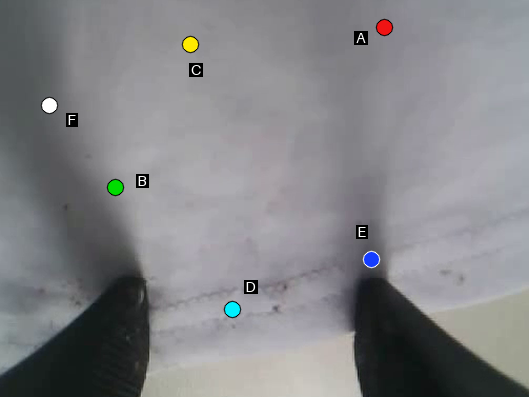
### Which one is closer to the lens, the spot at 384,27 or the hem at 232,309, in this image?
spot at 384,27

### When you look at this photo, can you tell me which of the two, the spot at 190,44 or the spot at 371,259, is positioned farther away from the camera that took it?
spot at 371,259

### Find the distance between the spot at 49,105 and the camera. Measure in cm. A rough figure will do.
10

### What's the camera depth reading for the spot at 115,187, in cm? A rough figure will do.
11

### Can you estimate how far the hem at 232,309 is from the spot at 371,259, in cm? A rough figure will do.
3

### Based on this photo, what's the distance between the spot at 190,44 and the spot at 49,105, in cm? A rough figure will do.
3

